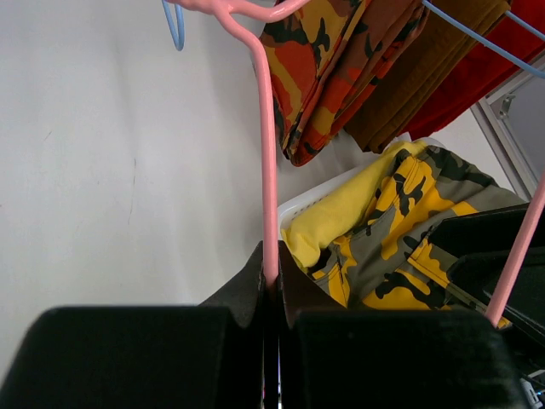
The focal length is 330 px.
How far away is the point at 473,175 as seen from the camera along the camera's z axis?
0.461 meters

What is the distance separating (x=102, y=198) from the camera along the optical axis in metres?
0.437

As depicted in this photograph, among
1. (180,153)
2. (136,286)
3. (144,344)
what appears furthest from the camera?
(180,153)

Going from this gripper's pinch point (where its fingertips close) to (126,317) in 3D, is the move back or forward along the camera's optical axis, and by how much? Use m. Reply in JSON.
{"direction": "back", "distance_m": 0.115}

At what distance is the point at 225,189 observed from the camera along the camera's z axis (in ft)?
1.633

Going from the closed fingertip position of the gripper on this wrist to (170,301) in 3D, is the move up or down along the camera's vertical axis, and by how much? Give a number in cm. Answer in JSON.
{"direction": "down", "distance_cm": 10.1}

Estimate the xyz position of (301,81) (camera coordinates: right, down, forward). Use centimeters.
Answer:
(3.7, -18.3, 48.3)

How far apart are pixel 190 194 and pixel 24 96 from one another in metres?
0.263

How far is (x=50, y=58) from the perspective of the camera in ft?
1.604

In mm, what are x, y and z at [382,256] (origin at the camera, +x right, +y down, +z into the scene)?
(149, 69, 460)

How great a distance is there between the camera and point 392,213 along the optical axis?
42.0cm

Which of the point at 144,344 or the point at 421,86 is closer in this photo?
the point at 144,344

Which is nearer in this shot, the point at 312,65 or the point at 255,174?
the point at 312,65

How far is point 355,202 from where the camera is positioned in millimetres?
415

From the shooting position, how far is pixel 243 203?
1.637ft

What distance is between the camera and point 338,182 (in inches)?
17.10

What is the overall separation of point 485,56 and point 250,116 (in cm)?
35.2

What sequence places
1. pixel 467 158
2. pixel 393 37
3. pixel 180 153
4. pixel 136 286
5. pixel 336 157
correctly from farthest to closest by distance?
1. pixel 467 158
2. pixel 336 157
3. pixel 180 153
4. pixel 136 286
5. pixel 393 37

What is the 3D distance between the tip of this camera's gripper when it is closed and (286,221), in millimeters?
257

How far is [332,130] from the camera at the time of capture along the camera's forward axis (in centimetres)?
50.0

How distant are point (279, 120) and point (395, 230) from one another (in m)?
0.244

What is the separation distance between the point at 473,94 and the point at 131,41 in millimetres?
547

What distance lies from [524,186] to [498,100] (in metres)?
0.195

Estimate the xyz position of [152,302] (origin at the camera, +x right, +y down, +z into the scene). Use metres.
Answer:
(-0.153, 0.117, 0.410)

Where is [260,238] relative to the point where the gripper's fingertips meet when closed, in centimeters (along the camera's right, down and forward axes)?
(-2.0, 2.7, 33.6)

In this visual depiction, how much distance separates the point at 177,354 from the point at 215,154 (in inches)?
19.66

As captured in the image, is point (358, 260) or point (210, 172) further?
point (210, 172)
